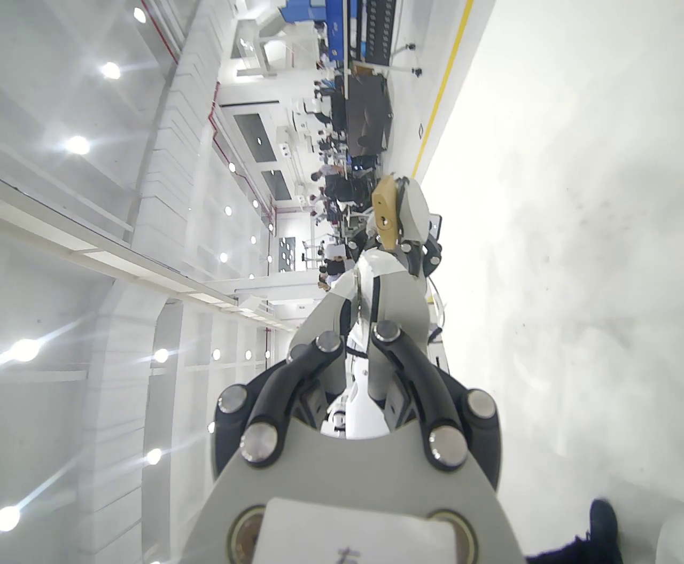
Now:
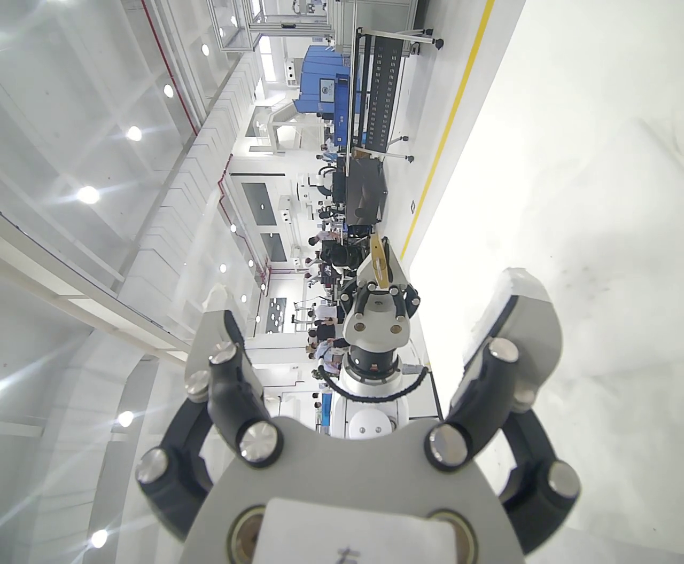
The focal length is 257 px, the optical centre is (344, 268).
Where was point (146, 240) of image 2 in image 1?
[146, 187]
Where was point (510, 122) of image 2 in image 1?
[533, 18]
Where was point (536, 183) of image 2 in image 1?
[561, 97]
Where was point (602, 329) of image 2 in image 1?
[616, 271]
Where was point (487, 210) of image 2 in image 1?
[501, 132]
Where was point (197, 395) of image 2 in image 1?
moved
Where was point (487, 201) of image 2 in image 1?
[503, 121]
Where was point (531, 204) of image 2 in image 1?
[554, 123]
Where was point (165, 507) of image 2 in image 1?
moved
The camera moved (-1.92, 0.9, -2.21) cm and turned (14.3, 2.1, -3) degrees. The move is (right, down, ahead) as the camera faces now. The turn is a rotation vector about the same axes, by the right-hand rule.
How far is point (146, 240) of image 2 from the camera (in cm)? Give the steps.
Same point in image 1: (146, 187)
Lens distortion: too large to triangulate
Estimated depth ~ 421.9 cm
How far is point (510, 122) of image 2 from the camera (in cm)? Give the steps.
Same point in image 1: (533, 18)
Lens distortion: too large to triangulate
Estimated depth ~ 35.8 cm
